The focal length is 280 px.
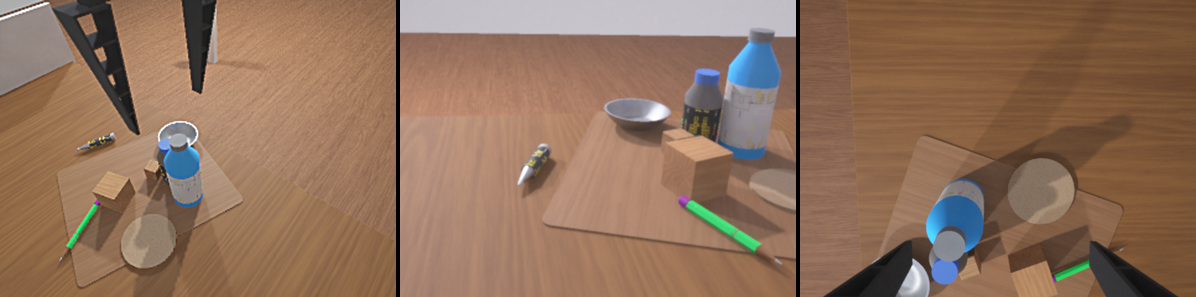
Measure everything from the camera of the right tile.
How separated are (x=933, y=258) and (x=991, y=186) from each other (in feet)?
0.432

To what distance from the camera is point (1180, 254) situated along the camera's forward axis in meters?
0.447

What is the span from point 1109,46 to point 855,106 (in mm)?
379

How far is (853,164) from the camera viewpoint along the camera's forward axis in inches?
45.95

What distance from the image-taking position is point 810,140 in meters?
1.150

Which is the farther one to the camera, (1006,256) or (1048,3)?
(1006,256)

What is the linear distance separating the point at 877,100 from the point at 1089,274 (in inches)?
16.46

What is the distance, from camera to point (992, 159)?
0.419 m

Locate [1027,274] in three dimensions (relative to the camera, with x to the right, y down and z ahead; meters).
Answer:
(0.040, 0.173, 0.382)

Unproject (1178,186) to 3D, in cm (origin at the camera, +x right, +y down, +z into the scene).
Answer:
(28.1, 5.9, 43.6)

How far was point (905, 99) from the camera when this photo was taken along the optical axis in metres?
0.405

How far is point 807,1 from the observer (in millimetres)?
1099

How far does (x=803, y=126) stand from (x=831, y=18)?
449 millimetres

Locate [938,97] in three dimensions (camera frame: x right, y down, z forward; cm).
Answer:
(-8.6, -7.4, 40.7)

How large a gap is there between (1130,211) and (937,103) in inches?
13.31

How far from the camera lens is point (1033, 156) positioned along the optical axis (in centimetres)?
42.1

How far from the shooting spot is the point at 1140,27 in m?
0.410

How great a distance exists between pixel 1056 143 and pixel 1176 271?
288 millimetres

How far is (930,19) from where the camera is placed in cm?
39.6
